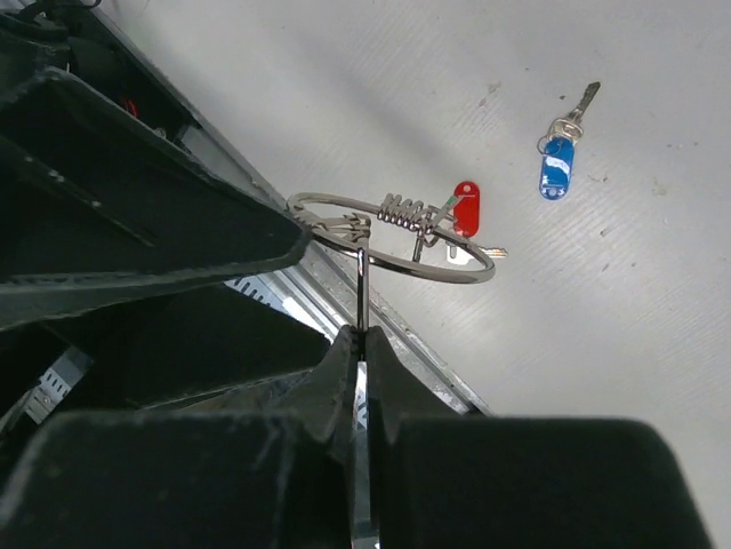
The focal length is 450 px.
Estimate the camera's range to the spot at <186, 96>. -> 17.4 in
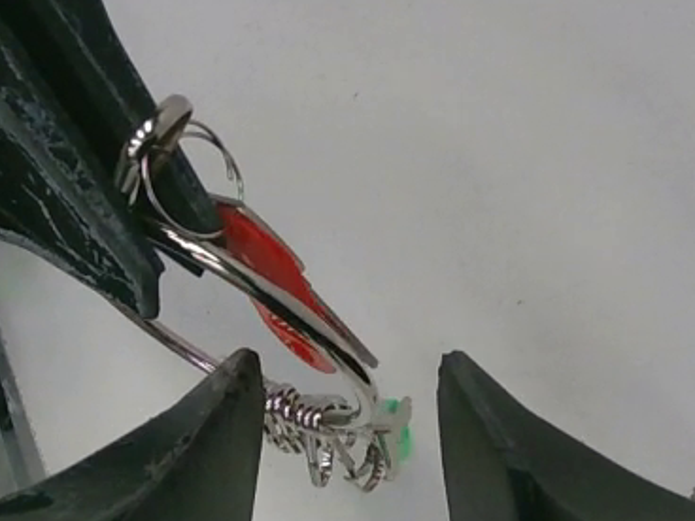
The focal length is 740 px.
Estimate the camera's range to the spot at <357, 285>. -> 15.8 in
